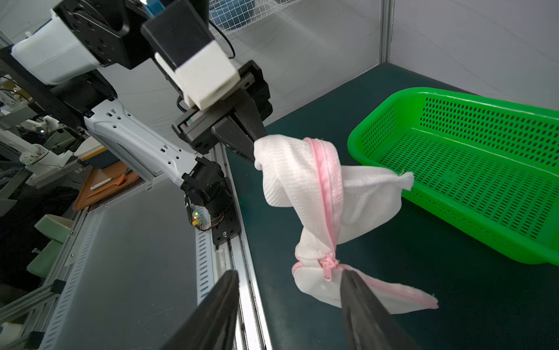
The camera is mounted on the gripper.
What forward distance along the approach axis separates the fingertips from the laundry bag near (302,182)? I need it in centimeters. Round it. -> About 5 cm
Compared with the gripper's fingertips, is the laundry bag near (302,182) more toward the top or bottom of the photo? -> Top
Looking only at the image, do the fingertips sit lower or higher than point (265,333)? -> Higher
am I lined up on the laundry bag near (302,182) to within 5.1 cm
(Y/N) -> Y
